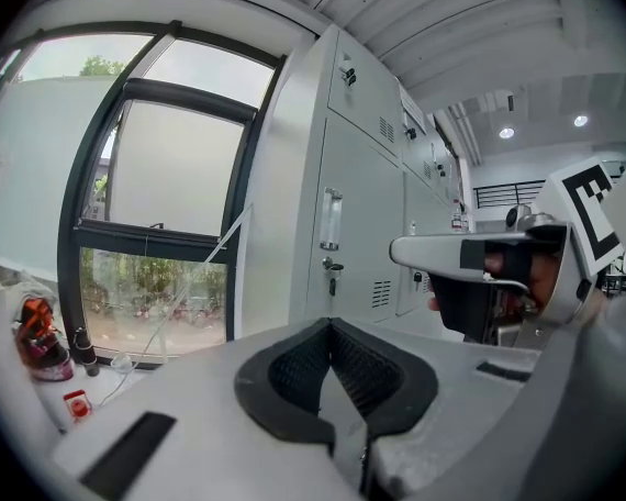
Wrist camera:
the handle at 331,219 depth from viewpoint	280 mm.
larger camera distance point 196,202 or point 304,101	Point 196,202.
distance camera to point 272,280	315 mm.
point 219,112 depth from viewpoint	737 mm.
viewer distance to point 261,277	382 mm.
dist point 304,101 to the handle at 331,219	282 mm.
